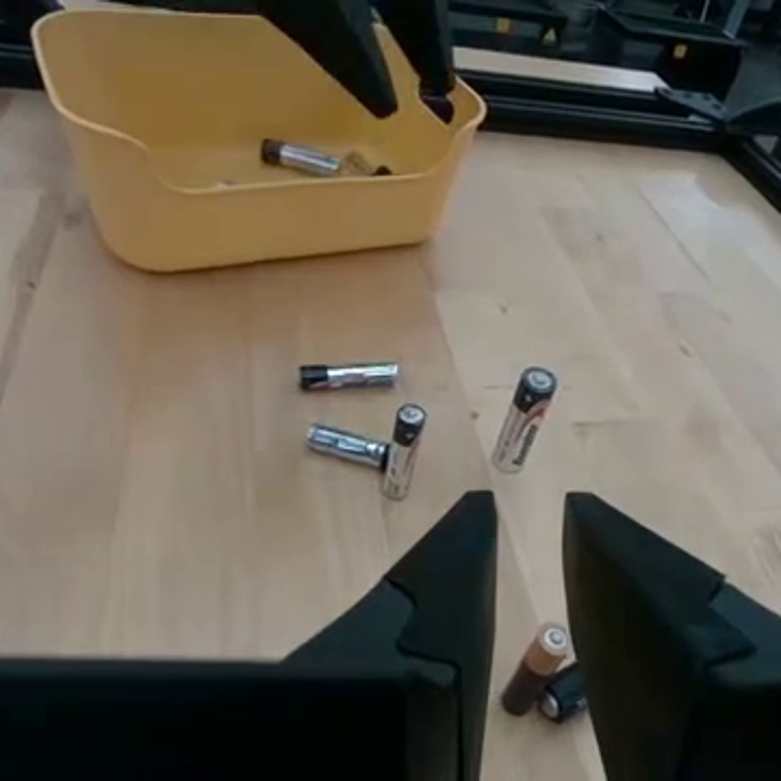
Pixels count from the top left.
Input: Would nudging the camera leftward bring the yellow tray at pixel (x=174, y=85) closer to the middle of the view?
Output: yes
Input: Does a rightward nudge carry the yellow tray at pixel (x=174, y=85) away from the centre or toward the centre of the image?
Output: toward the centre
